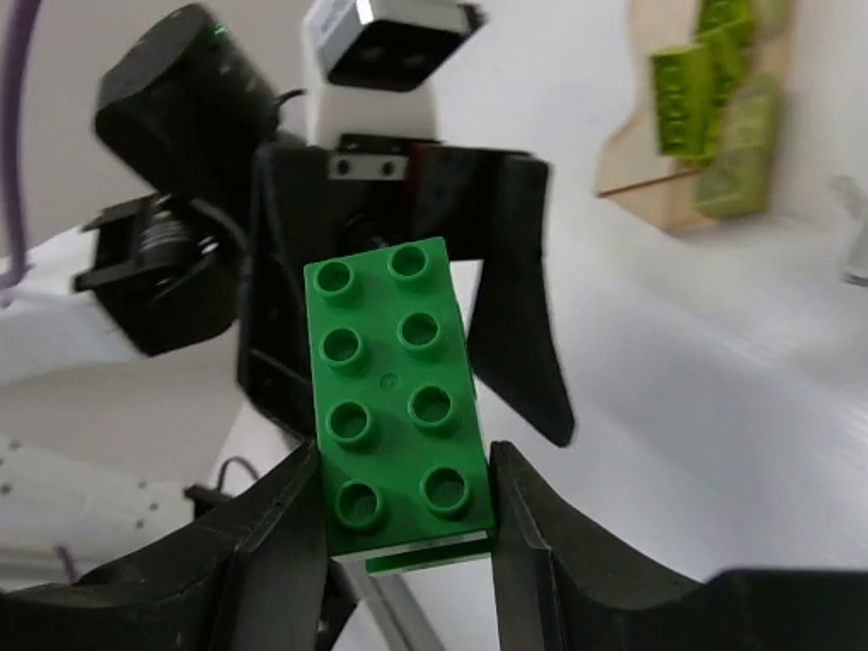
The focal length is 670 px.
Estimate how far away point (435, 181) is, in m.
0.274
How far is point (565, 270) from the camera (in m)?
0.501
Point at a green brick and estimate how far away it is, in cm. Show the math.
Position in the image: (394, 392)
Opposite edges: (373, 250), (413, 551)
Span in the image = sqrt((413 - 373)^2 + (551 - 250)^2) = 304 px
Actual span: about 6.7 cm
Depth = focal length * actual span / span in the image = 670 * 6.7 / 304 = 14.8 cm
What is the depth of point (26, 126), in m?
0.646
